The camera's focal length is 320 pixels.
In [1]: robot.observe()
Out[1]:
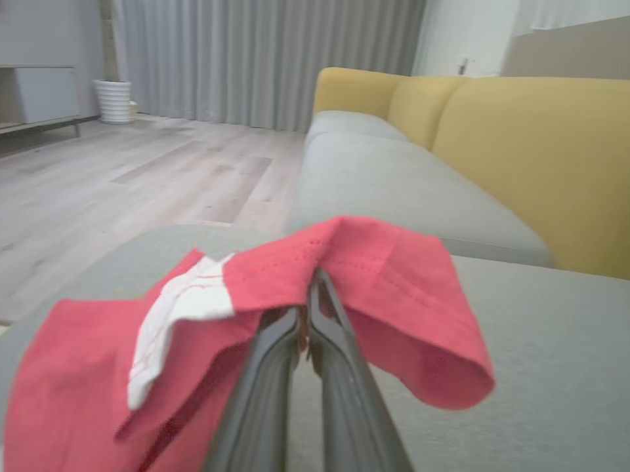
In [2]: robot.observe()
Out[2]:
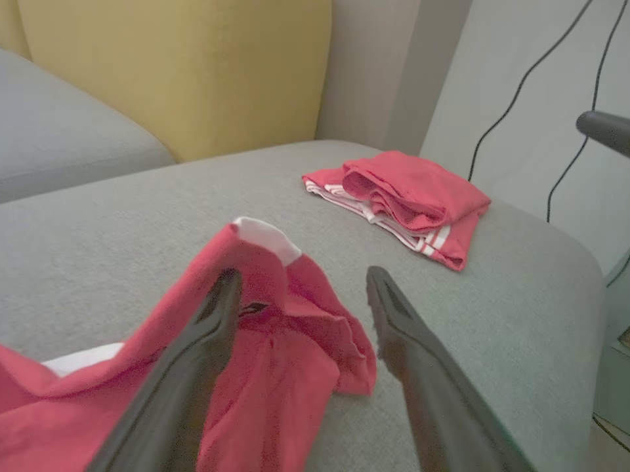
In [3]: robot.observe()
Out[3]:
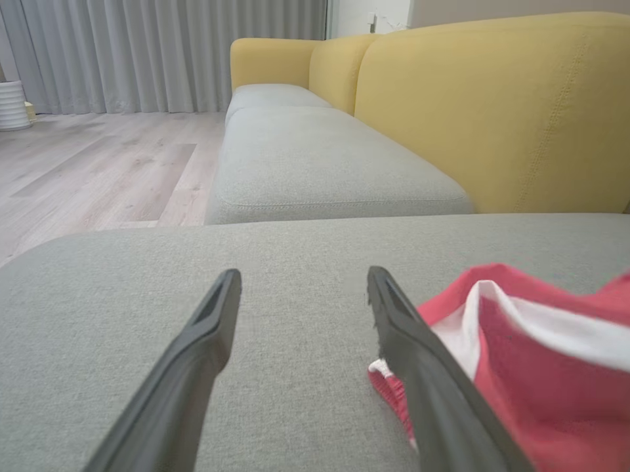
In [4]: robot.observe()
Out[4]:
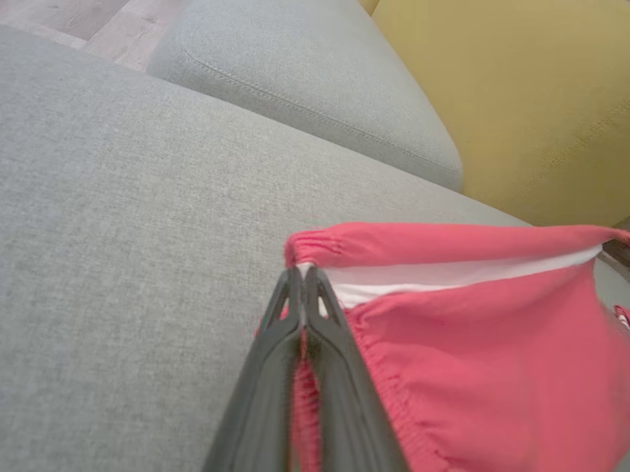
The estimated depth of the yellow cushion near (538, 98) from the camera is 58 centimeters.
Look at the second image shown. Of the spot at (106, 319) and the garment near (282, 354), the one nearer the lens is the garment near (282, 354).
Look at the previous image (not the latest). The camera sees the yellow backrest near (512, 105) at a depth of 65 centimeters.
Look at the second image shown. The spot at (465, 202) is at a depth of 38 centimeters.
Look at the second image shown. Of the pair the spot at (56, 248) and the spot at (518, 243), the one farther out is the spot at (518, 243).
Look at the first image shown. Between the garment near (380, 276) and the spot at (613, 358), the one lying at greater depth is the spot at (613, 358).
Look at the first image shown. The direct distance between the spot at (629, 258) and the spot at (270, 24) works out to 367 centimeters.
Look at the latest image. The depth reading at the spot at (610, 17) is 52 centimeters.
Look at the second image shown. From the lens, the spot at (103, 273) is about 22 centimeters away.
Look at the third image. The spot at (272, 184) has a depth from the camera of 64 centimeters.
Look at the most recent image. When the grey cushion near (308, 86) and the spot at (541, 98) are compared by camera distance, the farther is the spot at (541, 98).
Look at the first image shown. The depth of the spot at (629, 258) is 60 centimeters.
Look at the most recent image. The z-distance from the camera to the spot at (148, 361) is 12 centimeters.
